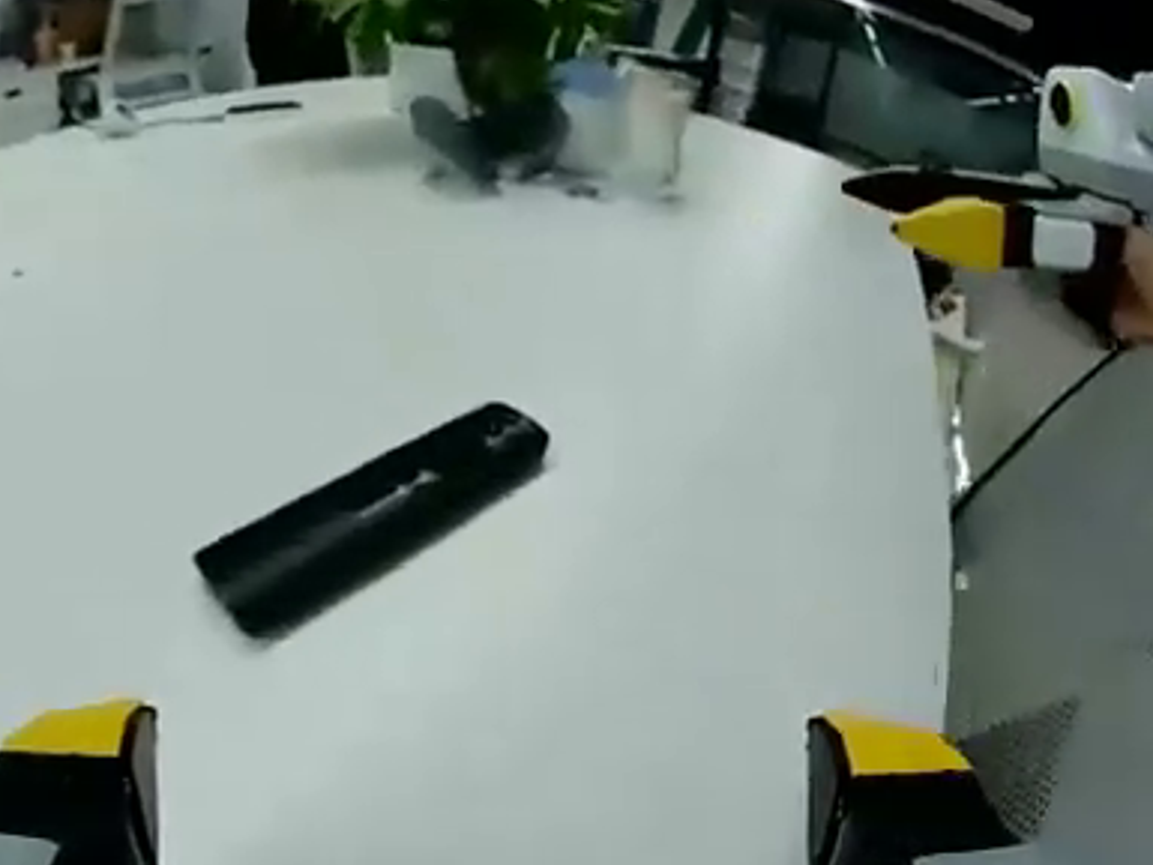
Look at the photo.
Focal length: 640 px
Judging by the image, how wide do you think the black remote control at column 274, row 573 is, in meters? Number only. 0.036
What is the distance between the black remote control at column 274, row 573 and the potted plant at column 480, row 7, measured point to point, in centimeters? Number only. 58.9
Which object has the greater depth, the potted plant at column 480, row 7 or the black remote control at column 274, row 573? potted plant
